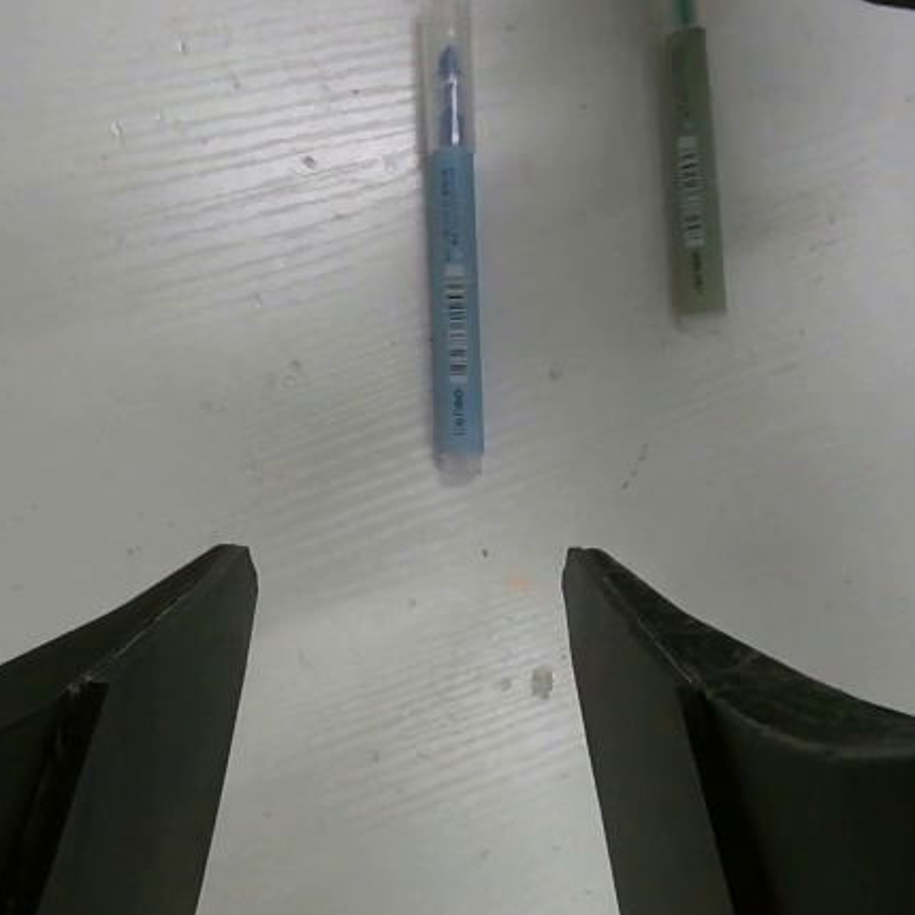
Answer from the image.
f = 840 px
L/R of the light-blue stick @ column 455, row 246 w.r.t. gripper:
right
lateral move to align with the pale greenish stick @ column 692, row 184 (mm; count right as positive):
+76
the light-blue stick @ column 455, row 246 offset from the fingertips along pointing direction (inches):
3.8
